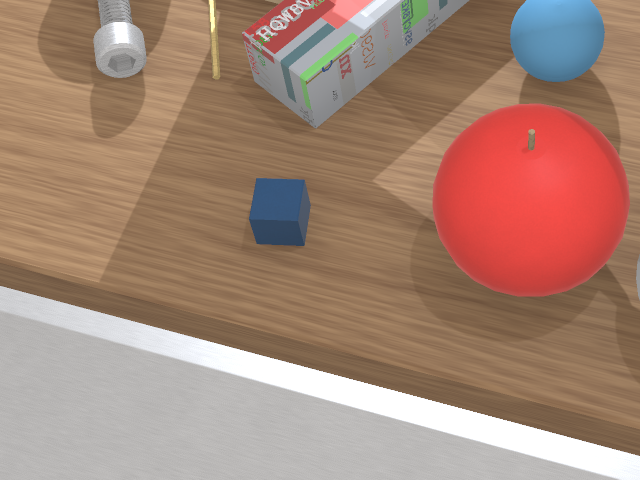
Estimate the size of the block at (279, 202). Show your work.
Real span: about 2.9 cm
Edges: (278, 244), (281, 179)
Span in the image = sqrt((281 - 278)^2 + (244 - 179)^2) = 65 px
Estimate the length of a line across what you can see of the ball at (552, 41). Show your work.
Real span: about 4.1 cm
Edges: (510, 41), (603, 41)
Span in the image = 603 - 510 = 93 px
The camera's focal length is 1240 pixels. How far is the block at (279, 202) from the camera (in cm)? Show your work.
Depth = focal length * real span / span in the image = 1240 * 2.9 / 65 = 55.3 cm
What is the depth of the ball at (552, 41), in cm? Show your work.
Depth = focal length * real span / span in the image = 1240 * 4.1 / 93 = 54.7 cm
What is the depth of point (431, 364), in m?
0.51
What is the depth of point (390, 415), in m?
1.18
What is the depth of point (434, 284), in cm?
53.3
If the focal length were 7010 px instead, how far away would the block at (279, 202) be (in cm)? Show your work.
Depth = focal length * real span / span in the image = 7010 * 2.9 / 65 = 312.8 cm
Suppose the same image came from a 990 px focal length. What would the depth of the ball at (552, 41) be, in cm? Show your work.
Depth = focal length * real span / span in the image = 990 * 4.1 / 93 = 43.6 cm
